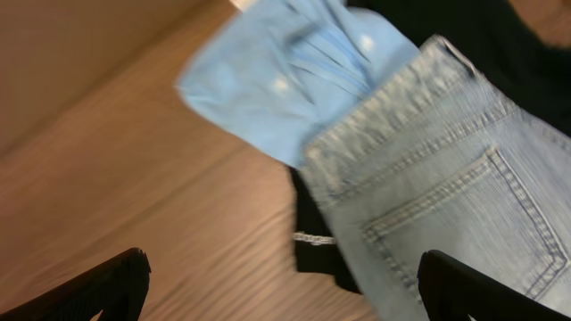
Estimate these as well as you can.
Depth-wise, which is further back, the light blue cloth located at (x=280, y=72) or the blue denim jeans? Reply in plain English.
The light blue cloth is the more distant one.
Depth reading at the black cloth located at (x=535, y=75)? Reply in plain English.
273 millimeters or so.
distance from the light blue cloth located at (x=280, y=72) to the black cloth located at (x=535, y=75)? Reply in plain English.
The distance is about 245 millimeters.
